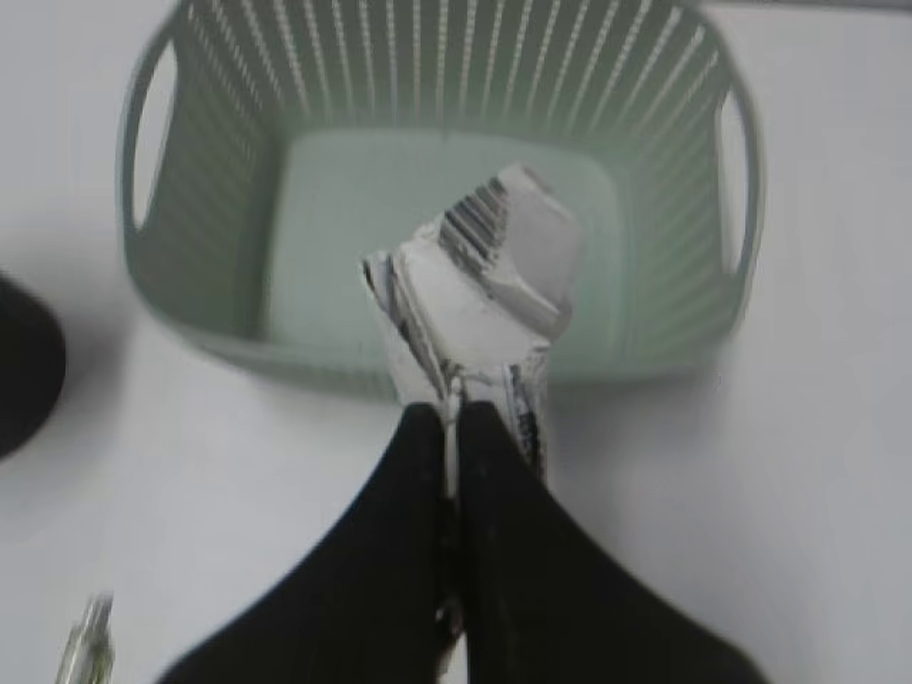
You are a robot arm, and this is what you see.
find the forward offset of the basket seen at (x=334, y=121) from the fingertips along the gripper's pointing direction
Approximately 9.2 inches.

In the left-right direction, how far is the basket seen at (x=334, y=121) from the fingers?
Probably 2.0 inches left.

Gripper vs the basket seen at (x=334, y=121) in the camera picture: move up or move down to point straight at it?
Shift up.

